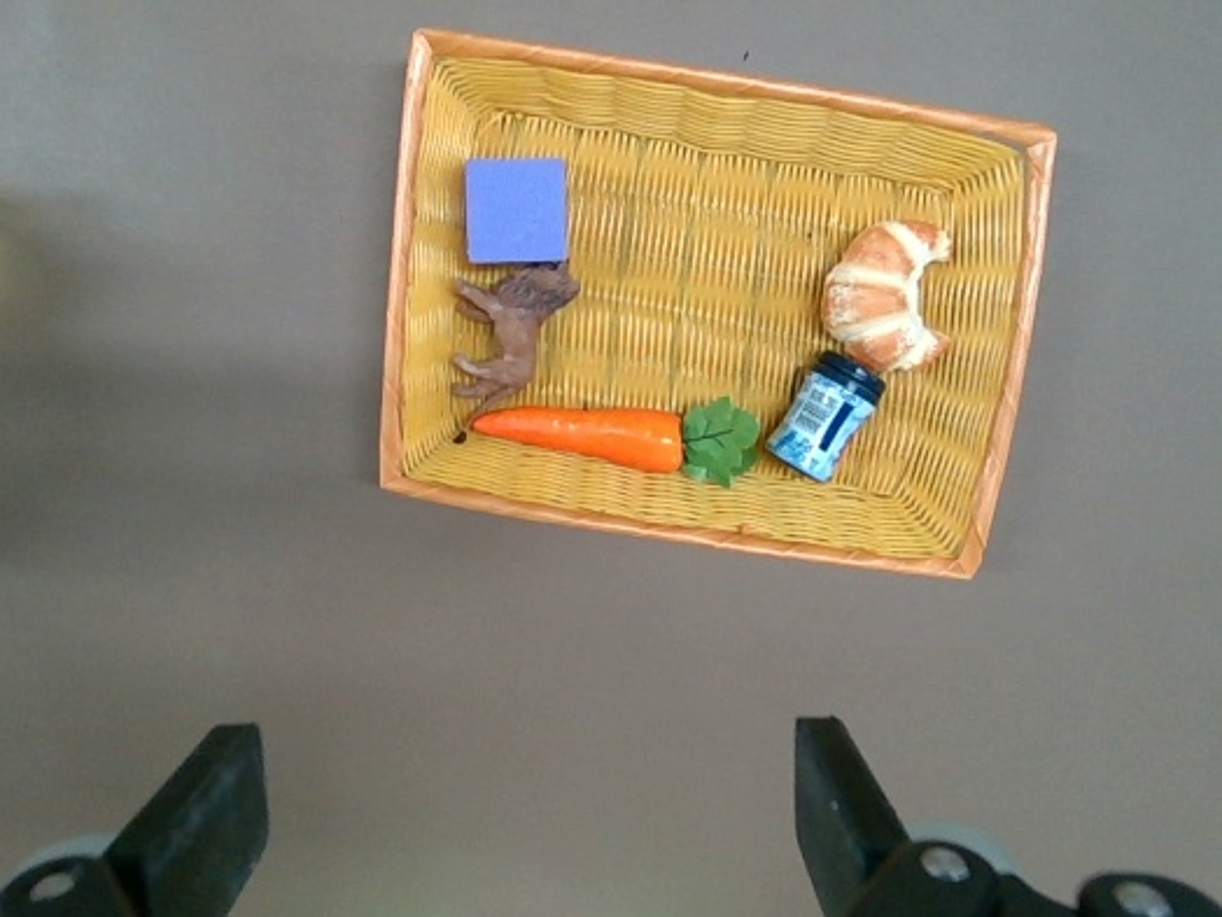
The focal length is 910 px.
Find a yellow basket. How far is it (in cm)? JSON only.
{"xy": [427, 288], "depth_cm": 57.2}
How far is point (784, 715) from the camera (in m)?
0.66
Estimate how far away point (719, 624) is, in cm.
64.8
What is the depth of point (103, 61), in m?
0.60
